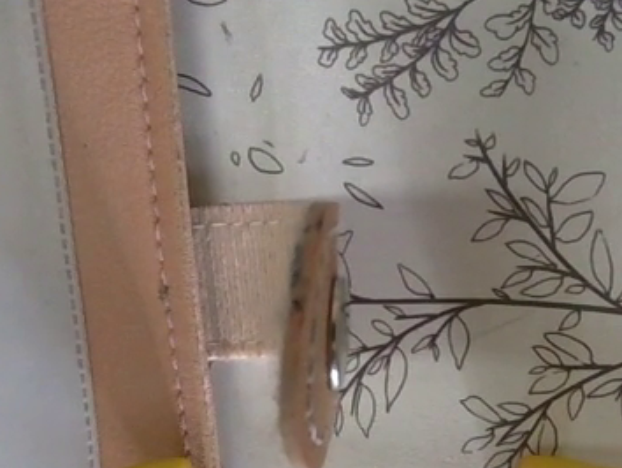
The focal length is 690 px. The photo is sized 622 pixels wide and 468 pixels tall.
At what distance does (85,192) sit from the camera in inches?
3.68

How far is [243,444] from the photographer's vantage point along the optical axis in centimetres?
10.1

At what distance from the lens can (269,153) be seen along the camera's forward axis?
9.3 centimetres

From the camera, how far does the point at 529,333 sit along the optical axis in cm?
8.8

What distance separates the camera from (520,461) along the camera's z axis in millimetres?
90

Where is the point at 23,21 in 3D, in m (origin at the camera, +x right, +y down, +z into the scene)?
(-0.038, -0.028, 0.092)

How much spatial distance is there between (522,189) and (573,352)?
2.2cm

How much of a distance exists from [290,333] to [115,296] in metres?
0.024

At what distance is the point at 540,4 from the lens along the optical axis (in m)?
0.081

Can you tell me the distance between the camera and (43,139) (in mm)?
94

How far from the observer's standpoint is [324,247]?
3.62 inches

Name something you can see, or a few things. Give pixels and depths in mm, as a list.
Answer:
- snap strap (285, 319): 95 mm

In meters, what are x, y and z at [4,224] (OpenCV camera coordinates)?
(-0.042, -0.001, 0.097)

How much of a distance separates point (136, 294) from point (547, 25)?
6.3cm

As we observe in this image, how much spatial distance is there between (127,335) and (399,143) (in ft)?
0.147
